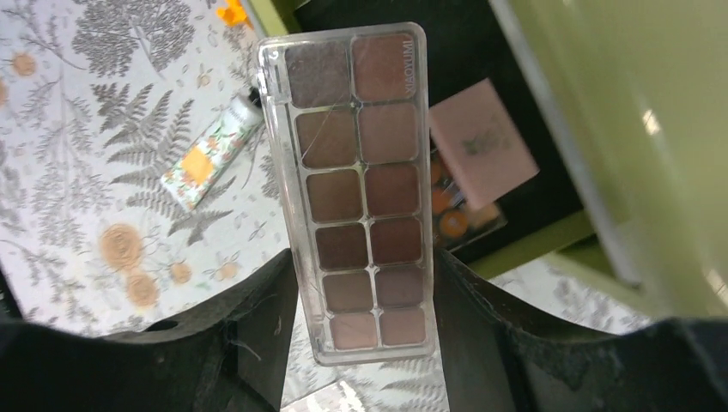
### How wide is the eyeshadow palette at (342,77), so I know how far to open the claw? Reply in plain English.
Something like 2.0 inches.

